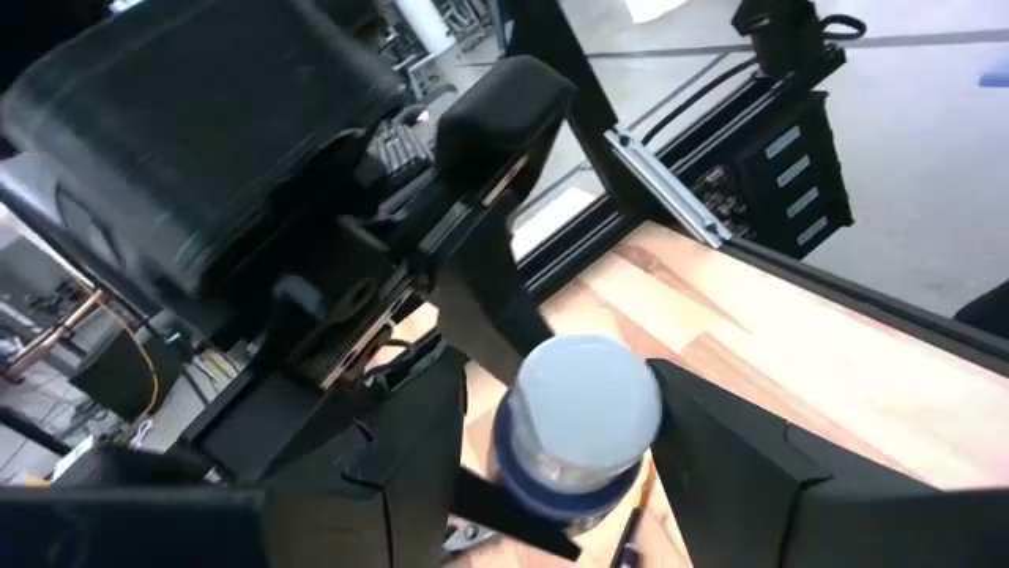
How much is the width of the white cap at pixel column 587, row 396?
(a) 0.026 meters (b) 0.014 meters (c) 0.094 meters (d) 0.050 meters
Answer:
a
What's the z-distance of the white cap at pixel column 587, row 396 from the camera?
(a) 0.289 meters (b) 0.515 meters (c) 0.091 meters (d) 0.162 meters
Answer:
c
